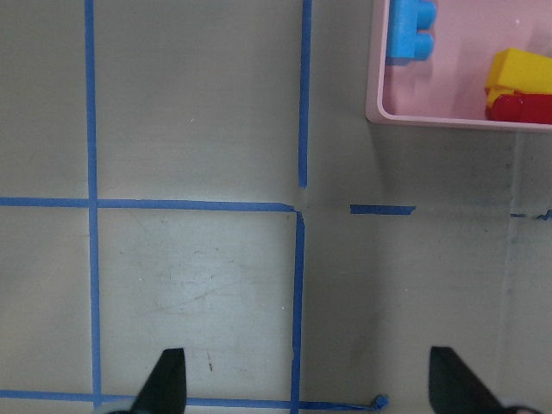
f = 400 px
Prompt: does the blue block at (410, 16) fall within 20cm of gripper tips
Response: No.

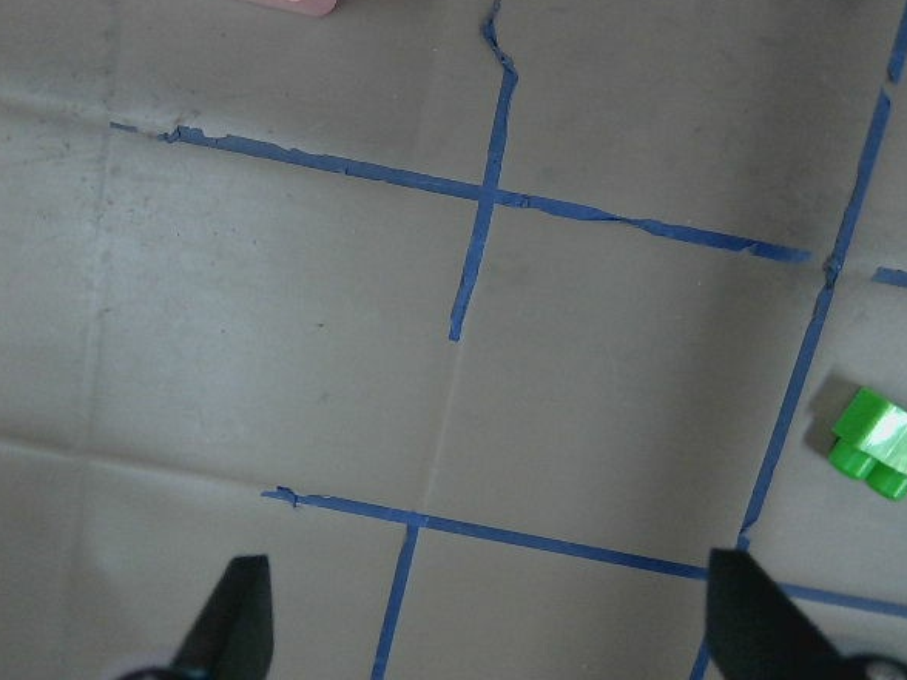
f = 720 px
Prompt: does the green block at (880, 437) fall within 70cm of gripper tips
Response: Yes.

